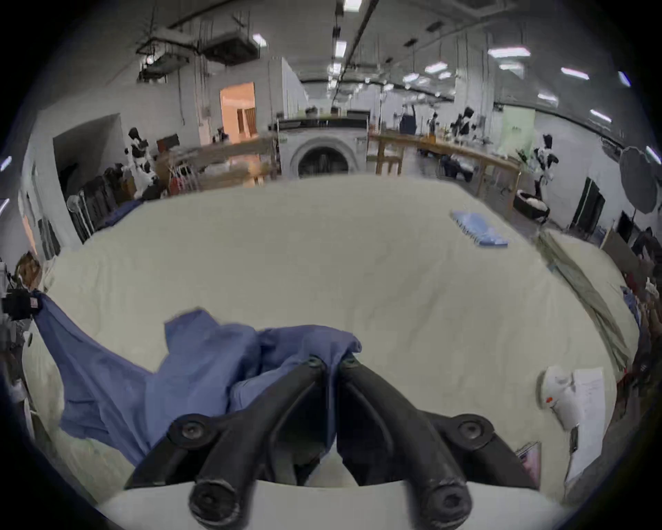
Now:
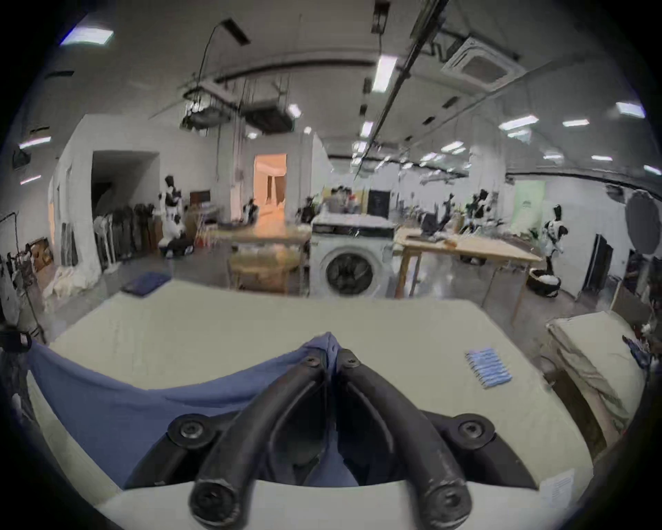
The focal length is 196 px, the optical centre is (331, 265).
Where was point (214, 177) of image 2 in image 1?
[180, 121]
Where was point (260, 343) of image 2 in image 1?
[225, 225]
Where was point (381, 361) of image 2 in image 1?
[356, 223]
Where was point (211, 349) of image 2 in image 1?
[176, 242]
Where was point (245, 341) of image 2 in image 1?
[210, 228]
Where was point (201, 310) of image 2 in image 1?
[170, 220]
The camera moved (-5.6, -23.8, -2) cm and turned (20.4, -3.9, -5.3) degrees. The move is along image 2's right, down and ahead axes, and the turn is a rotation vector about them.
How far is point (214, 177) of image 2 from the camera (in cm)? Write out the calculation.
Same point in image 1: (180, 121)
Lens distortion: too large to triangulate
Estimated depth ≈ 487.1 cm
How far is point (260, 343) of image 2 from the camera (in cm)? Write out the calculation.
Same point in image 1: (225, 225)
Lens distortion: too large to triangulate
Estimated depth ≈ 67.9 cm
